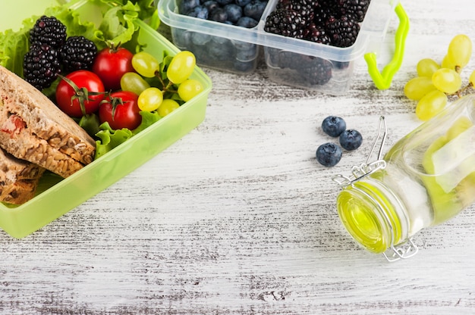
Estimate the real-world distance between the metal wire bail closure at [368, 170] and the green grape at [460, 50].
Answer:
12.7 centimeters.
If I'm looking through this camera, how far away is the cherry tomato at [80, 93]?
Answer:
55.0 centimeters.
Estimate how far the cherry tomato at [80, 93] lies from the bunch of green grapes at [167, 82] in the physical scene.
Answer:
6.5 centimeters.
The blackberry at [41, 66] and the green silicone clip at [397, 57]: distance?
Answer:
24.7 centimeters.
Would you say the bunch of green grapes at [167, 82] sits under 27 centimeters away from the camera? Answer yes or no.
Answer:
No.
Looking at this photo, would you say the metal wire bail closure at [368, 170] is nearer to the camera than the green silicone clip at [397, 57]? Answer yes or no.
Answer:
Yes.
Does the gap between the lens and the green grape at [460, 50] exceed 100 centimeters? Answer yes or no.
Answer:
No.
